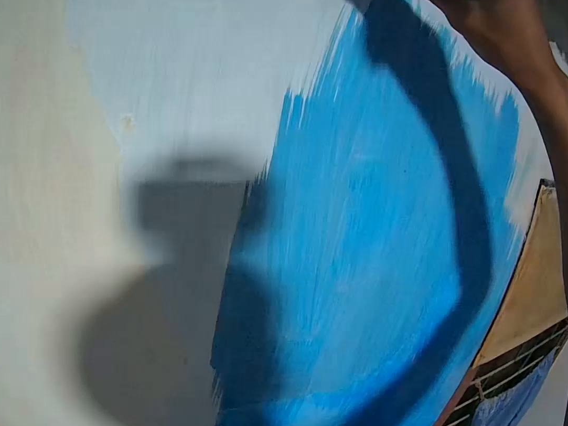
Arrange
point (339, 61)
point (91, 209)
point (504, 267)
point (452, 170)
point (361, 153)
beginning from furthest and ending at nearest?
point (504, 267) > point (452, 170) > point (361, 153) > point (339, 61) > point (91, 209)

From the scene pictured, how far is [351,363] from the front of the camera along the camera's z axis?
1.358ft

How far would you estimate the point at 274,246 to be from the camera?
0.316m

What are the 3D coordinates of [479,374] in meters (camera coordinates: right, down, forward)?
(0.473, 0.362, 0.589)

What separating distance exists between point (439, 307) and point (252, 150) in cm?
36.1

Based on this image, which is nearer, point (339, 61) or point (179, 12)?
point (179, 12)

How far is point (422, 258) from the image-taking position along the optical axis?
384 mm

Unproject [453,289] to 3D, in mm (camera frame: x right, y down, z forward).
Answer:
(257, 108, 428)

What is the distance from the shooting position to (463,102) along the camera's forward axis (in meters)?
0.329

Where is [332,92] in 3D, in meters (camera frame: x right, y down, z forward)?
(0.045, -0.112, 0.283)

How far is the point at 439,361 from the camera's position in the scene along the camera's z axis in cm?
49.7

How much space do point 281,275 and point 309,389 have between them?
0.206m

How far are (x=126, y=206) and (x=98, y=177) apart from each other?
0.121ft

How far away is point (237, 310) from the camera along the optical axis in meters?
0.328

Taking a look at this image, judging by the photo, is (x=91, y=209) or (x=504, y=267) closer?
(x=91, y=209)

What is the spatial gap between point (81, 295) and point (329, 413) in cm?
41.2

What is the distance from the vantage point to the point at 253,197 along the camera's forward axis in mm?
293

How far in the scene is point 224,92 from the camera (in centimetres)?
25.5

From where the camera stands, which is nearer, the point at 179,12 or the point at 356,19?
the point at 179,12

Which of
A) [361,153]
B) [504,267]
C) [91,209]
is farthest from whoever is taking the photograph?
[504,267]

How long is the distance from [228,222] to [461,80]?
1.025ft

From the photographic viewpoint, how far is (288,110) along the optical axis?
0.277m

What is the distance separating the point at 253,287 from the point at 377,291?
15.8 centimetres
